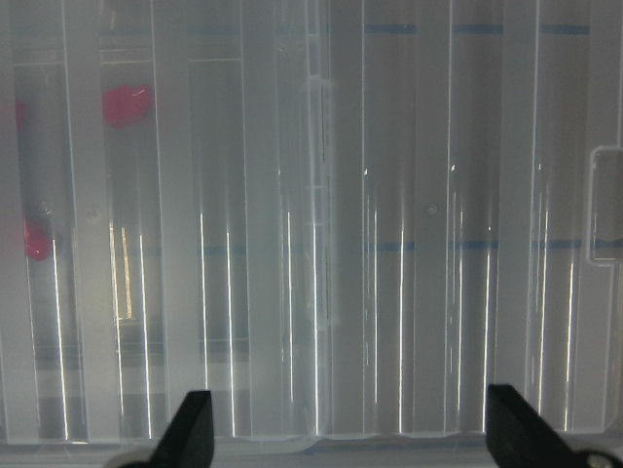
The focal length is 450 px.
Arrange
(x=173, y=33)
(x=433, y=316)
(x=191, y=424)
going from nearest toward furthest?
1. (x=191, y=424)
2. (x=173, y=33)
3. (x=433, y=316)

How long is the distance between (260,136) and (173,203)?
12.0 centimetres

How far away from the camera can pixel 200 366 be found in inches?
20.18

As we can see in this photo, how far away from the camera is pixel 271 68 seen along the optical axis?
0.488 meters

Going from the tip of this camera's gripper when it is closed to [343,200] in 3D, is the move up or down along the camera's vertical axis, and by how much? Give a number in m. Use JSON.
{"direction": "up", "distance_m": 0.095}

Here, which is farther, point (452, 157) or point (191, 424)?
point (452, 157)

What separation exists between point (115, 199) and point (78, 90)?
121 millimetres

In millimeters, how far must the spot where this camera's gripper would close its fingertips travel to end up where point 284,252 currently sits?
353

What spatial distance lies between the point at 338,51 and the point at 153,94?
0.205m

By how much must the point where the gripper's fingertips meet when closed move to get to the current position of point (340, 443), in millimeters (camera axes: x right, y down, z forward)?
(19, 186, 369)

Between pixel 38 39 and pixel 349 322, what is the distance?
0.453 meters

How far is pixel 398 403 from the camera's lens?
532mm

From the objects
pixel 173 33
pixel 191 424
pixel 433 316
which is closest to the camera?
pixel 191 424

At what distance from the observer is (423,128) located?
0.507 meters

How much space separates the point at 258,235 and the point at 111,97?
8.41 inches

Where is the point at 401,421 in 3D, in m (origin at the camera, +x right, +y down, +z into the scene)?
(0.104, 0.221, 0.534)

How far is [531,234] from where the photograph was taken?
0.524 metres

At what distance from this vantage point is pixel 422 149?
0.509 meters

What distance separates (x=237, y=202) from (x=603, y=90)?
1.423ft

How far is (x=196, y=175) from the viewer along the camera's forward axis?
1.621 feet

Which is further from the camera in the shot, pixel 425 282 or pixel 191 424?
pixel 425 282

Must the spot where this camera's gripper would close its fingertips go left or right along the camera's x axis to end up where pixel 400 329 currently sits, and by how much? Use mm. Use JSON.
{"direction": "right", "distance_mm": 89}

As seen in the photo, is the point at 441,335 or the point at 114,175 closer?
the point at 114,175

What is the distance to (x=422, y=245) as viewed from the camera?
1.701 feet

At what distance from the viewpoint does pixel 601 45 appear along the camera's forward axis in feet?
1.665

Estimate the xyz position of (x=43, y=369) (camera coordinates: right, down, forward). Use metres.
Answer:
(-0.301, 0.150, 0.502)

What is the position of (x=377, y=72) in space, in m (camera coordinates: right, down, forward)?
(0.070, -0.177, 0.498)
